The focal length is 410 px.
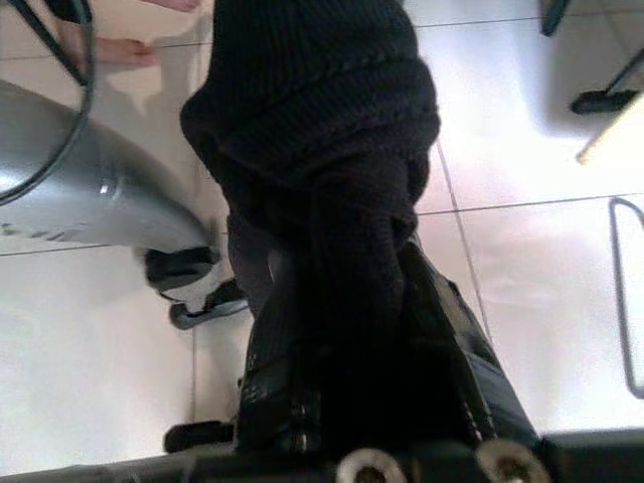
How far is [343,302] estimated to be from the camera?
0.060m

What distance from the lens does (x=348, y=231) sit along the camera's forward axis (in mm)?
60

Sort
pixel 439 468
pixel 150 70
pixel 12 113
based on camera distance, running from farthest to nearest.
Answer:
1. pixel 150 70
2. pixel 12 113
3. pixel 439 468

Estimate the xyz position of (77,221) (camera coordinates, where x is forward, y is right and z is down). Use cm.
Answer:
(29.2, -17.8, -1.1)

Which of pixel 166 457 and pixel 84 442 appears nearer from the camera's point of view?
pixel 166 457

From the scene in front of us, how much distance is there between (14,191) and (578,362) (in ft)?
2.897

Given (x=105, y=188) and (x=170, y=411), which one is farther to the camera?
(x=170, y=411)

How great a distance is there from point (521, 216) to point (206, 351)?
710mm

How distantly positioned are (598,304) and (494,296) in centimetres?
20.3

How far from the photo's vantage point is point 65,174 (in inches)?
10.24

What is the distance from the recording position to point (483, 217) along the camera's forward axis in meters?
0.870

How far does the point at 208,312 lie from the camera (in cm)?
75.6

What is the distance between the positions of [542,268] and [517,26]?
0.668 meters

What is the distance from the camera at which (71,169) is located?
0.860ft

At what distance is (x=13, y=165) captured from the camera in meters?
0.234

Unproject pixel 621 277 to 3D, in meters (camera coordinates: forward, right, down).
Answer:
(0.817, 0.610, 0.081)

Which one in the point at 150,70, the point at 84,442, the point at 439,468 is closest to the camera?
the point at 439,468

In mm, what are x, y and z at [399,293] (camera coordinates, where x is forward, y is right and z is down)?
(62, 12, 9)

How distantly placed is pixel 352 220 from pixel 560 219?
0.953m

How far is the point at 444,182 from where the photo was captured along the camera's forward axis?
90.0cm

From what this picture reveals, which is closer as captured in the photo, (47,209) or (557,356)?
(47,209)

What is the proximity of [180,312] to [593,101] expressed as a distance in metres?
1.009

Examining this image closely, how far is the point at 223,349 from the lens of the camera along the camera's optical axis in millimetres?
767
